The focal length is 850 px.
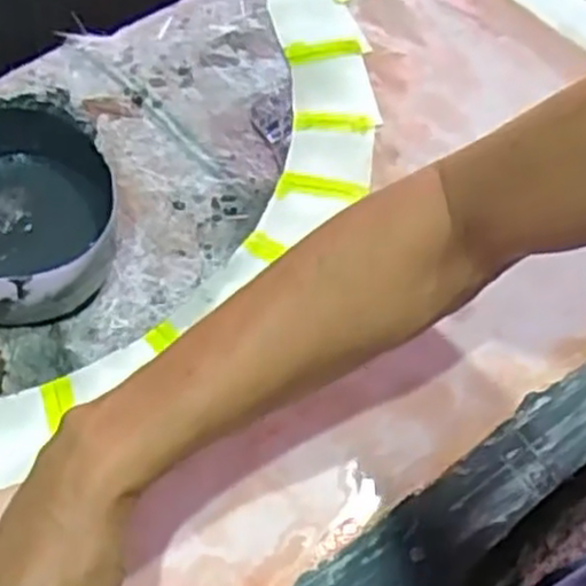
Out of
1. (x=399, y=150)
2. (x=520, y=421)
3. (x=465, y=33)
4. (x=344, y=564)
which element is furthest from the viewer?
(x=465, y=33)

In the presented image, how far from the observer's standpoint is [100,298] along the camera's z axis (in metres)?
0.742

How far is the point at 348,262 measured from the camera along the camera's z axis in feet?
1.325

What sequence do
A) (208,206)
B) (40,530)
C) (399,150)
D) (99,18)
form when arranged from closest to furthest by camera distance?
(40,530), (399,150), (208,206), (99,18)

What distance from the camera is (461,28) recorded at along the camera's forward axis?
2.279ft

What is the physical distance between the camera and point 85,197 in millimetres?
744

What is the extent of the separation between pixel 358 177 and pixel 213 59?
1.144ft

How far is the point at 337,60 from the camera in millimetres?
673

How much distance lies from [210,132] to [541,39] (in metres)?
0.316

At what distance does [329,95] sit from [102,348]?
11.01 inches

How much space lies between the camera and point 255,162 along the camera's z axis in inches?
32.70

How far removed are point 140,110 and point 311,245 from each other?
490 millimetres

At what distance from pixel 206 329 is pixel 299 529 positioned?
0.136m

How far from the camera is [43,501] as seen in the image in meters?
0.358

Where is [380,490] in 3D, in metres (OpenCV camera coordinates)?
(0.049, 0.112, 0.483)

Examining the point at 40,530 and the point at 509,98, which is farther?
the point at 509,98

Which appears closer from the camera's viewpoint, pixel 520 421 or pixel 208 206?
pixel 520 421

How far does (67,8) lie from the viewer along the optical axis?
145.8cm

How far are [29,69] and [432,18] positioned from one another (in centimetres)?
40.9

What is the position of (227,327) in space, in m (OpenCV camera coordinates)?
(-0.031, 0.016, 0.399)

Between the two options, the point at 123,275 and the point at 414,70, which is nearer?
the point at 414,70

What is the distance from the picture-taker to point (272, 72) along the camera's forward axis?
34.92 inches

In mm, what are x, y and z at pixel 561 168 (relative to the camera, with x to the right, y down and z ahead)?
(107, -50, 347)
